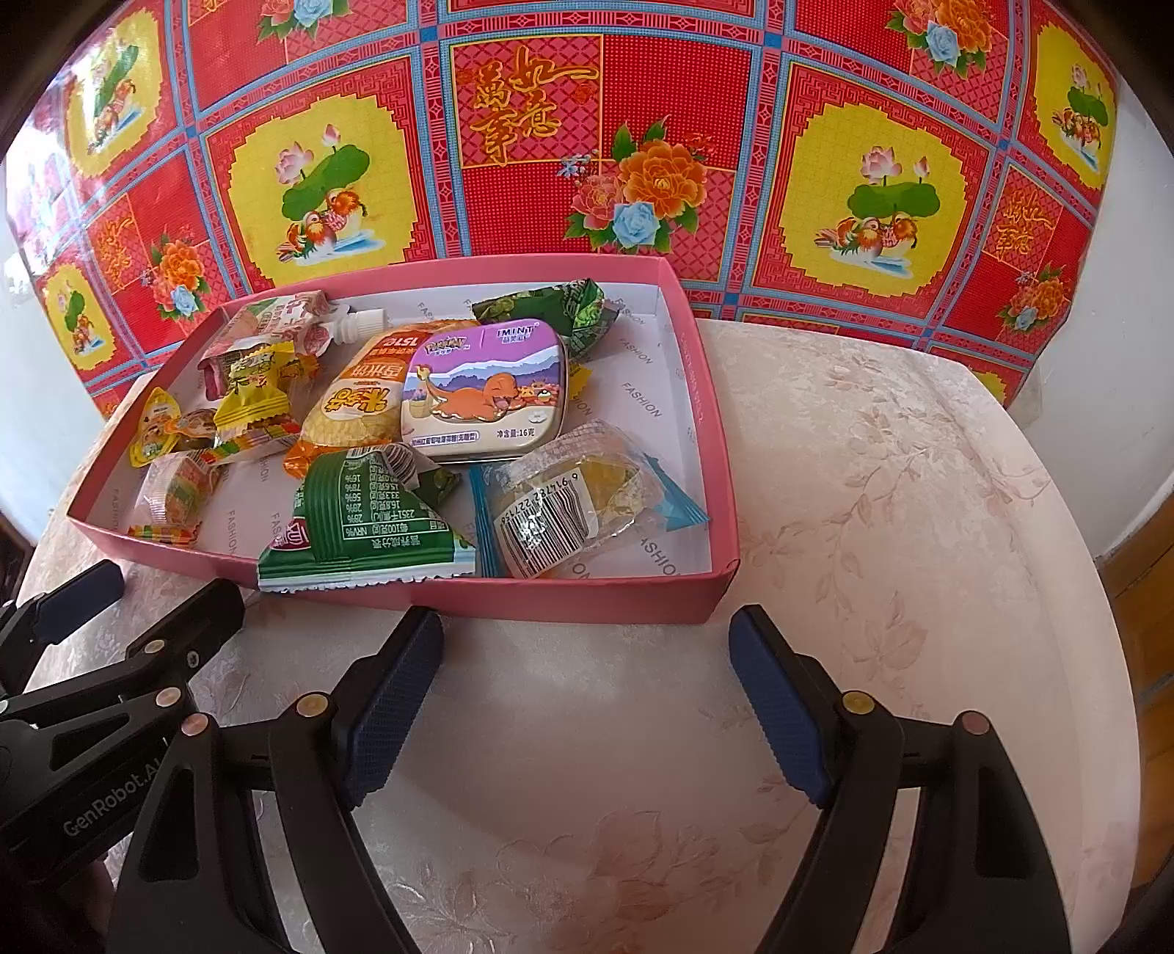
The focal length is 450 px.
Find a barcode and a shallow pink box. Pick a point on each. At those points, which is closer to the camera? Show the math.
Barcode: pixel (544, 525), depth ≈ 12.4 cm
Shallow pink box: pixel (650, 362), depth ≈ 18.8 cm
Compare the depths: 12.4 < 18.8
Closer: barcode
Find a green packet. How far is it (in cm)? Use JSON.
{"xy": [356, 528], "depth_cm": 9.1}
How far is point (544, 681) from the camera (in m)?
0.110
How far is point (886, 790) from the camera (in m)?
0.046
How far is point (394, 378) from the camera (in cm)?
15.1
